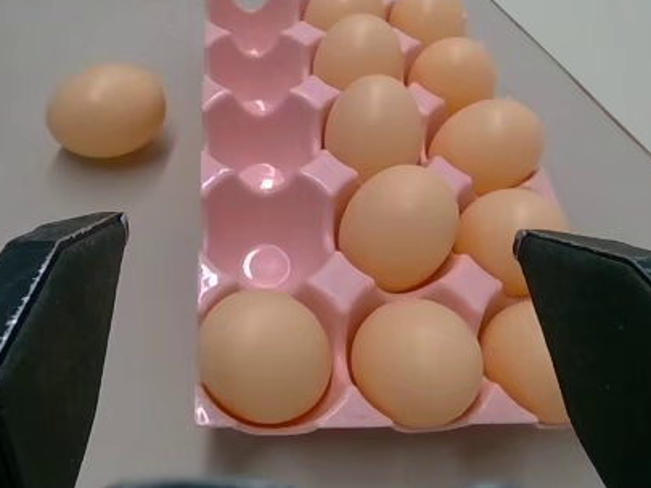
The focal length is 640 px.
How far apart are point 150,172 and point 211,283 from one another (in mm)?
89

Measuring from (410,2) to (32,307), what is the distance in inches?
11.80

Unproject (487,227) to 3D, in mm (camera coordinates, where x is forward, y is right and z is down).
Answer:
(232, 58, -6)

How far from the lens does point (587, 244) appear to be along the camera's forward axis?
8.7 cm

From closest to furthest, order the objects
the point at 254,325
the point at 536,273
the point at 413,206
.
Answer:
the point at 536,273 → the point at 254,325 → the point at 413,206

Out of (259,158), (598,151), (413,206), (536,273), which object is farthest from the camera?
(598,151)

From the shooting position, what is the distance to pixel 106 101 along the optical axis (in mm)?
249

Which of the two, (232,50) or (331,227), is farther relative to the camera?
(232,50)

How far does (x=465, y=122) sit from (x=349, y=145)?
0.053m

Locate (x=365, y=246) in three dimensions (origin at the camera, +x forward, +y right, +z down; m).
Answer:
(0.223, 0.014, 0.000)

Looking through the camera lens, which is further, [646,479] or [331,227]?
[331,227]

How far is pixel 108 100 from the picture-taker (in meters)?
0.249

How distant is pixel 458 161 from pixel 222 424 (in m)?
0.144

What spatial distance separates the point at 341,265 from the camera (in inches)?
8.55

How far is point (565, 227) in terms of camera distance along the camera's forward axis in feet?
0.777

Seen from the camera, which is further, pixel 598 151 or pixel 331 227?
pixel 598 151

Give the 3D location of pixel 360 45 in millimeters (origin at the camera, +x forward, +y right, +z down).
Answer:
(280, 16, -89)

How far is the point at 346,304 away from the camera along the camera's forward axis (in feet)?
0.689

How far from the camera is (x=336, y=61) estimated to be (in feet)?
0.915

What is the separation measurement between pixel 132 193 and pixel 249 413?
0.397 ft

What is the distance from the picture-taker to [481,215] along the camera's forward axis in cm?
23.6

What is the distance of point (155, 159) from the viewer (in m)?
0.279

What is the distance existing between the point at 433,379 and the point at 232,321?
0.201ft
